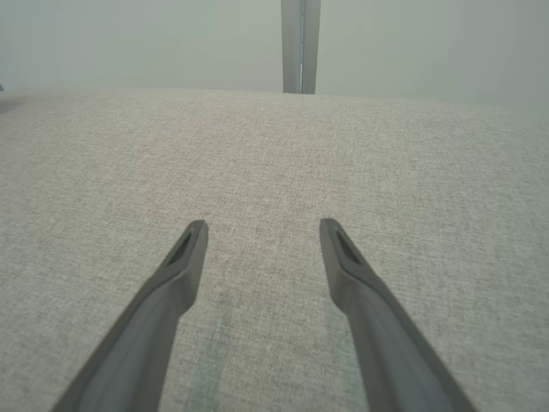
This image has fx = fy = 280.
(1) How far back is point (x=273, y=35) relative to point (x=81, y=304), as seen by the camera?
1. 441 mm 2. 214 mm 3. 104 mm
Solution: 1
(2) Range to point (x=411, y=146)?
1. 87 mm 2. 54 mm 3. 220 mm 4. 138 mm
Solution: 3
(3) Measure how far point (x=280, y=259) and point (x=81, y=304) are from each other.
1. 209 mm 2. 143 mm 3. 66 mm 4. 97 mm
Solution: 4
(4) Compare point (x=28, y=252) with point (x=237, y=42): which one is closer to the camera?
1. point (x=28, y=252) 2. point (x=237, y=42)
Solution: 1
(5) From this vantage point, how far off is point (x=280, y=259)?
1. 78 mm 2. 142 mm 3. 258 mm
Solution: 2
(6) Depth estimate for point (x=433, y=90), please.
1. 568 mm 2. 260 mm 3. 1239 mm 4. 119 mm
Solution: 1
